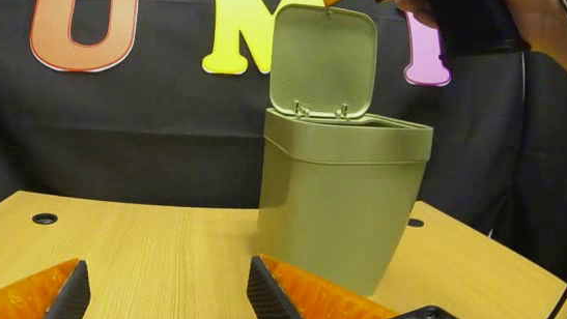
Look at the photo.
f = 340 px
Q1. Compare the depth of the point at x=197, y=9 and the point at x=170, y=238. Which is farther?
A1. point at x=197, y=9

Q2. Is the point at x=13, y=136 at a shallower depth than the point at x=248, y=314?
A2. Nope

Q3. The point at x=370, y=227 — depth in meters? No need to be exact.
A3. 0.41

